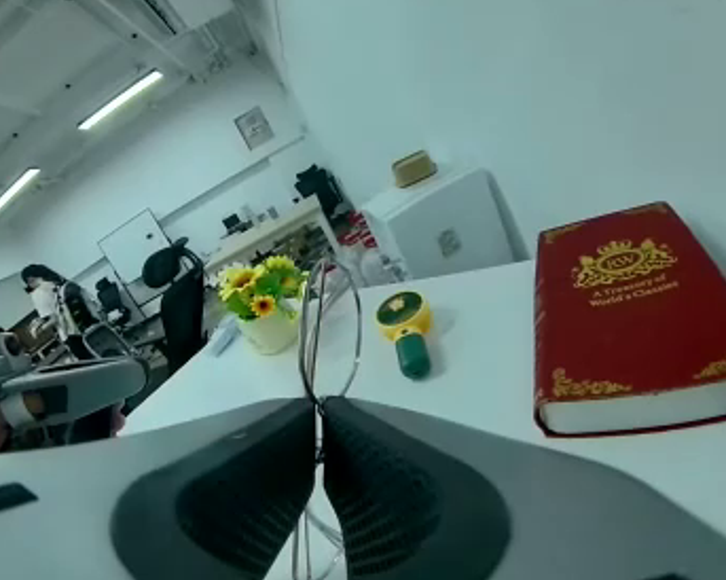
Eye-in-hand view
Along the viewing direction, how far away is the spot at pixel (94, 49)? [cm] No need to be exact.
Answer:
about 232cm
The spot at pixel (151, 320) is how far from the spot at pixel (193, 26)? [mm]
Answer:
about 4624mm
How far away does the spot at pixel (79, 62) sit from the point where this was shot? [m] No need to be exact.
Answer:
about 2.34m
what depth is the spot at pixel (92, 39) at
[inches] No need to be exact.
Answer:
about 84in
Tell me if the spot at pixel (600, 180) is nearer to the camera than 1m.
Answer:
yes
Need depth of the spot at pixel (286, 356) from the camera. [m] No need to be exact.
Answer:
about 0.57m
